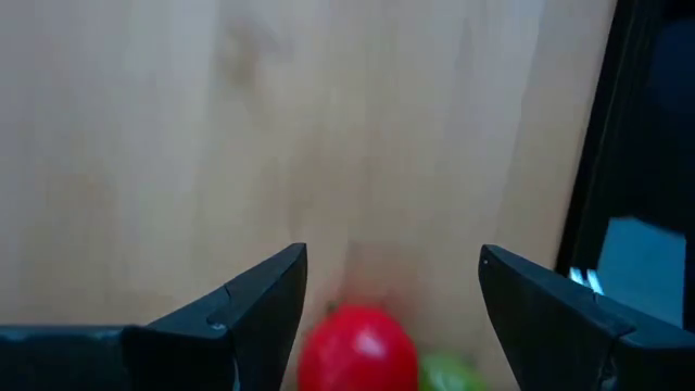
Input: What is the projected distance from the fingertips to the lime at [451, 374] along the approach direction, in centimeters?
Output: 7.5 cm
Input: For the fingers to point straight at the red tomato at [358, 348], how much horizontal and vertical travel is needed, in centimeters?
Output: 0.6 cm to the left / 8.1 cm down
